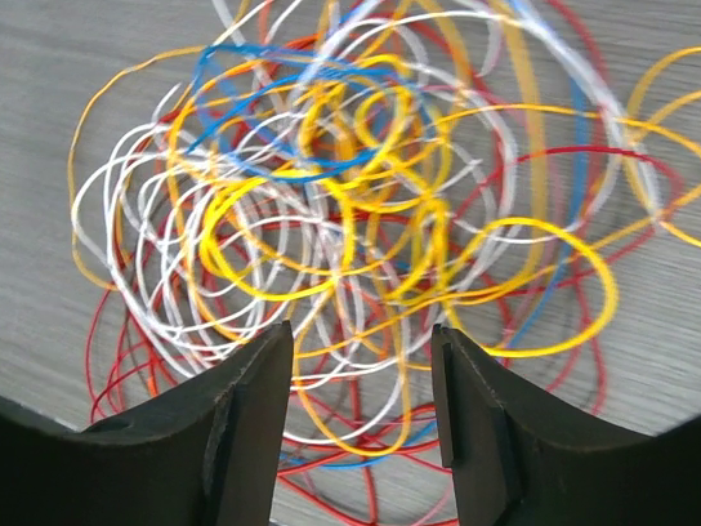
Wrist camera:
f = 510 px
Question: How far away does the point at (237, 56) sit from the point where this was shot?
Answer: 275 millimeters

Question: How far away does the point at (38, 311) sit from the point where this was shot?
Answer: 324 millimeters

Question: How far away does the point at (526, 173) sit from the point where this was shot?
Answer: 231 millimeters

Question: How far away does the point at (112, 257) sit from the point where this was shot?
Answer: 290 millimeters

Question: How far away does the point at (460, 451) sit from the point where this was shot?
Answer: 113 millimeters

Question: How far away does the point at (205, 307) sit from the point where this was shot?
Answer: 270 millimeters

